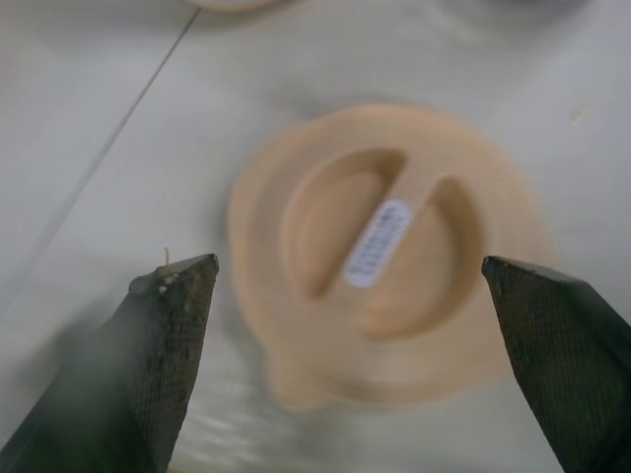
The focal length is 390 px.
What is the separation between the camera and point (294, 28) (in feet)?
0.679

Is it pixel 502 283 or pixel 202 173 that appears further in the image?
pixel 202 173

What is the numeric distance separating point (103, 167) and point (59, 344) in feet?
0.300

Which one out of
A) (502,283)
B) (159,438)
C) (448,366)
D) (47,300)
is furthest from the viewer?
(47,300)

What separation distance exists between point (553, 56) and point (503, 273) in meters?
0.147

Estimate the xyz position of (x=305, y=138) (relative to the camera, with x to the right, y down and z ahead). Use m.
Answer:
(-0.004, -0.043, 0.169)

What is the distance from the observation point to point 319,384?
14.3 centimetres

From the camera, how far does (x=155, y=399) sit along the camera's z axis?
63 millimetres

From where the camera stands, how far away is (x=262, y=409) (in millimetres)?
161

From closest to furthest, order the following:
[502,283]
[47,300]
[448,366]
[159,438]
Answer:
[159,438]
[502,283]
[448,366]
[47,300]

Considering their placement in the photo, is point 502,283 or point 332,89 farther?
point 332,89

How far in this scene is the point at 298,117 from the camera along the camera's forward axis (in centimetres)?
19.2

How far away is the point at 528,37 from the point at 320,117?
111mm

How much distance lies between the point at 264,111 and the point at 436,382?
0.146 meters

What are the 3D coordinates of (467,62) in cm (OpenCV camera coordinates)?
(7.4, -8.5, 18.7)

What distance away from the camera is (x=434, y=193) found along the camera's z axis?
15.4cm

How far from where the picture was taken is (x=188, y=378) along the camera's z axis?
7.7 cm

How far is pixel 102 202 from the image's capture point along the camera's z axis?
0.652 ft

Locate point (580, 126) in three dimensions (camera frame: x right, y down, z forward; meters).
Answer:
(0.118, -0.049, 0.171)

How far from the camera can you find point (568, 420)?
6.8 centimetres

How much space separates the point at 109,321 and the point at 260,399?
11.4cm
